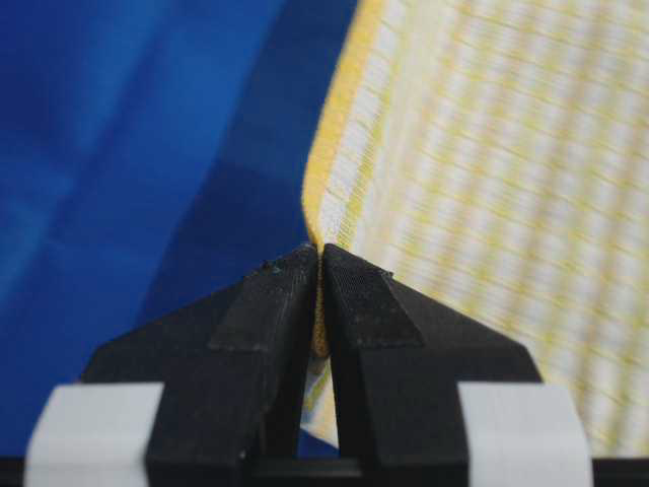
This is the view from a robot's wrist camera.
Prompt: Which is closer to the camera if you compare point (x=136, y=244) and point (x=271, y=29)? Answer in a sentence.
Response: Point (x=136, y=244) is the nearer one.

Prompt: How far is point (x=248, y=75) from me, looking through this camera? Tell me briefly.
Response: Estimated at 0.253 m.

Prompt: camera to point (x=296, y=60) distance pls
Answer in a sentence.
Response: It's 0.254 m away.

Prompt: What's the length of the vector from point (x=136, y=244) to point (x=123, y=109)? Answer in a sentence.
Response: I'd say 0.058 m.

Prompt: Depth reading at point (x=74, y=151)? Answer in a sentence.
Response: The depth is 0.242 m.

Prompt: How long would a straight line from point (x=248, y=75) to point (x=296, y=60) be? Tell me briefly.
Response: Around 0.020 m.

